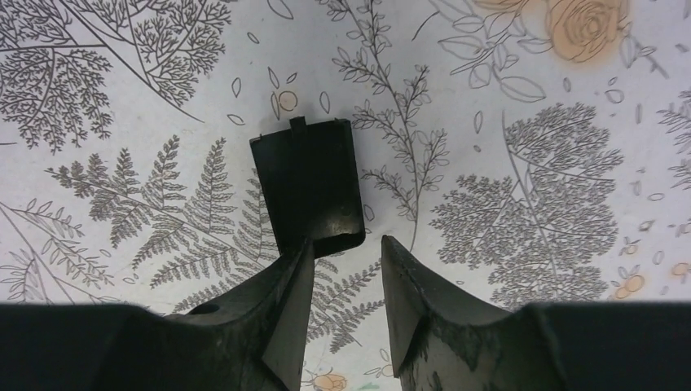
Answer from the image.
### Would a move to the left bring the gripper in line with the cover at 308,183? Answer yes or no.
Yes

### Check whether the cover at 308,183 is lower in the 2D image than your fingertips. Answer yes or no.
No.

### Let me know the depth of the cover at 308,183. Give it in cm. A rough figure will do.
The depth is 14 centimeters.

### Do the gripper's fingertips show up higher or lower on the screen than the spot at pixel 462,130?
In the shot, the gripper's fingertips appear lower than the spot at pixel 462,130.

